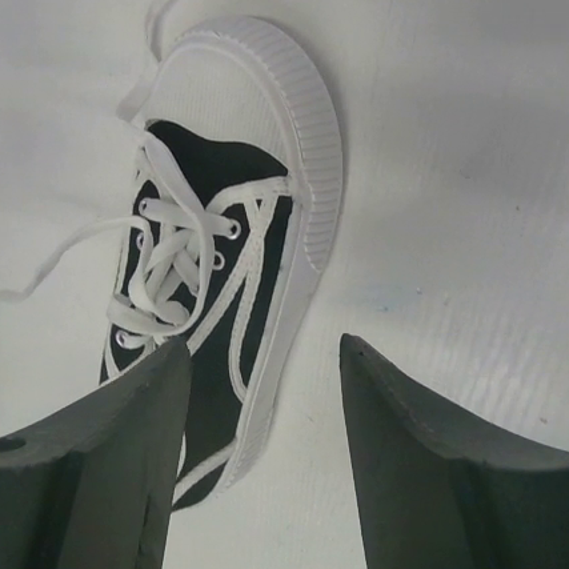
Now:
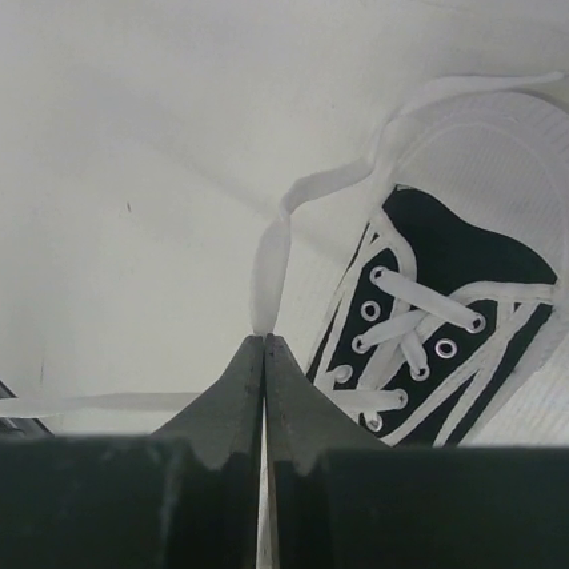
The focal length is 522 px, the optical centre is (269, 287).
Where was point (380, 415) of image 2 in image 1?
[166, 337]
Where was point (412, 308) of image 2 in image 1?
[177, 229]
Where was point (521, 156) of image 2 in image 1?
[227, 65]
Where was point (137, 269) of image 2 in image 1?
out of view
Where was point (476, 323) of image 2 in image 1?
[233, 228]
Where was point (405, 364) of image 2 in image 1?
[182, 283]
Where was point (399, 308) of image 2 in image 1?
[165, 231]
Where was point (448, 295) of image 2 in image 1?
[204, 209]
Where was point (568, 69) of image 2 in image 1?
out of view
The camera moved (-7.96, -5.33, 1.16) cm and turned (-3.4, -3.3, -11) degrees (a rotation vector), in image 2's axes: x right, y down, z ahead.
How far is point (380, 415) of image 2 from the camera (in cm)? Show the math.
Same point in image 1: (166, 337)
Lens distortion: small
Without the rotation = (166, 337) rotated by (3.4, 3.3, 11) degrees = (192, 288)
Shift in x = 192 − 380 = -188 px
Pixels from centre = 192 − 269 = -77 px
Depth = (focal length × move right − pixels from centre × move ahead) / shift = (522 × (-7.96) − (-77) × 1.16) / (-188) = (-4155.12 − (-89.32)) / (-188) = -4065.8 / (-188) = 21.6 cm
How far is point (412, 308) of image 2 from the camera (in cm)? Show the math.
Same point in image 1: (177, 229)
Lens distortion: small
Without the rotation = (177, 229) rotated by (3.4, 3.3, 11) degrees = (223, 184)
Shift in x = 223 − 412 = -189 px
Pixels from centre = 223 − 269 = -46 px
Depth = (focal length × move right − pixels from centre × move ahead) / shift = (522 × (-7.96) − (-46) × 1.16) / (-189) = (-4155.12 − (-53.36)) / (-189) = -4101.76 / (-189) = 21.7 cm
